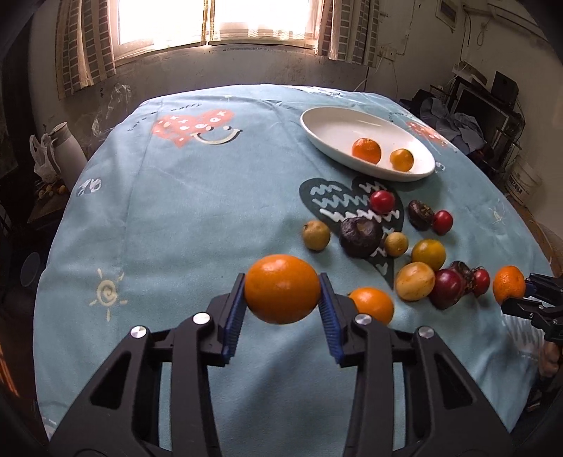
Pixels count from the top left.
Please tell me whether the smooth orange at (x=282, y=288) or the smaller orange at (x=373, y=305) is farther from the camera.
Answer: Probably the smaller orange.
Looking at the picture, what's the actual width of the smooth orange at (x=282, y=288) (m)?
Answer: My estimate is 0.039 metres.
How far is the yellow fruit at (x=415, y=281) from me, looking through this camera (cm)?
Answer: It's about 15.7 centimetres away.
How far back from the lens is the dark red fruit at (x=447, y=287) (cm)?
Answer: Somewhere near 15.1 centimetres.
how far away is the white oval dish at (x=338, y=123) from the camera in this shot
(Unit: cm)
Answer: That's 40.4 centimetres.
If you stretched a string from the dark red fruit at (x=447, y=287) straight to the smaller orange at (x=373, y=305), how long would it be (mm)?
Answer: Around 88 millimetres, point to point.
